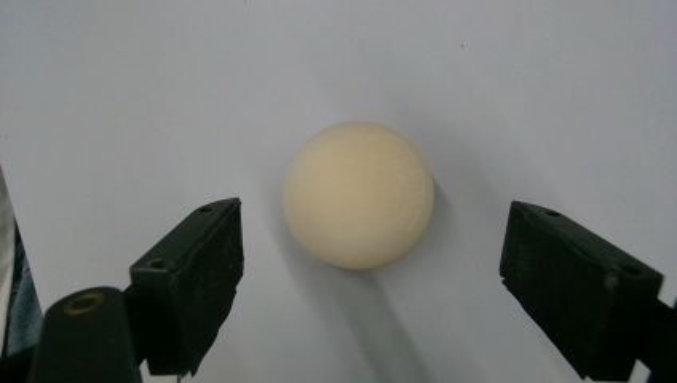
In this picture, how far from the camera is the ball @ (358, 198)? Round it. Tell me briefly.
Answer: The ball @ (358, 198) has a depth from the camera of 14 cm.
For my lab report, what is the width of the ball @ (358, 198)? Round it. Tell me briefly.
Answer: Edge to edge, the ball @ (358, 198) spans 7 cm.
